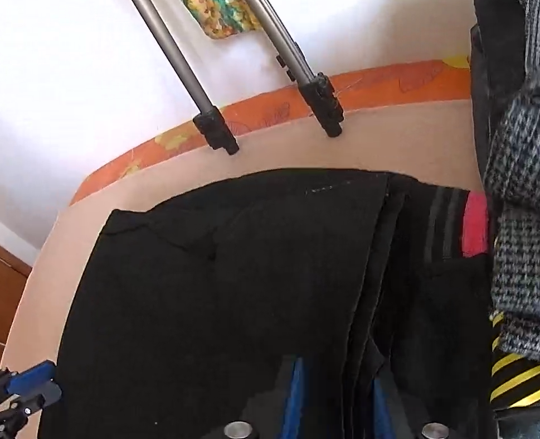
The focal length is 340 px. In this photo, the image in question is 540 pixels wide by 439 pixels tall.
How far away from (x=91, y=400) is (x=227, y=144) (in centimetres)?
24.5

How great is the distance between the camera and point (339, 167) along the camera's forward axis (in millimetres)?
223

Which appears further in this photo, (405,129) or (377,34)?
(377,34)

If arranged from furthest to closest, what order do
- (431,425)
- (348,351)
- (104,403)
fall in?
(104,403)
(348,351)
(431,425)

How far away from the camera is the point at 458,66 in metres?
0.243

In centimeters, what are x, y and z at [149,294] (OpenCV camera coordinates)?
(-8.6, 4.9, 22.8)

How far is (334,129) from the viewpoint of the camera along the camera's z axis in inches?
9.54

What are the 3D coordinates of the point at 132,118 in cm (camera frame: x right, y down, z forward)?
(-20.2, -15.0, 45.8)

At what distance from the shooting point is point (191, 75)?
0.922 feet

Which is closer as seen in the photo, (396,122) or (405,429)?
(405,429)

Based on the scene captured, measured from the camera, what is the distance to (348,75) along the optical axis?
303 mm

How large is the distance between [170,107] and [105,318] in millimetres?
277

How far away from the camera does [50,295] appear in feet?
1.317

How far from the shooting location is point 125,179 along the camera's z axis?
1.418 feet

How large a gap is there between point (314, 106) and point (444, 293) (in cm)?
17.0

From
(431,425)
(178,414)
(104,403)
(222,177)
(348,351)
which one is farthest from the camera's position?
(222,177)

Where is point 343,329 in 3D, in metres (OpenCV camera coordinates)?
(0.026, 0.039, 0.116)

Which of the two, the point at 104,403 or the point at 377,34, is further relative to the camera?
the point at 377,34

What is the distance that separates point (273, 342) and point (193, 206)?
14.7 centimetres

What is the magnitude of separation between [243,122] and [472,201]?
254mm

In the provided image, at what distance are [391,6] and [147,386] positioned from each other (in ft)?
1.099

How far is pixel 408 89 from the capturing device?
0.250 metres

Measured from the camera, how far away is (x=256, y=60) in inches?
12.77
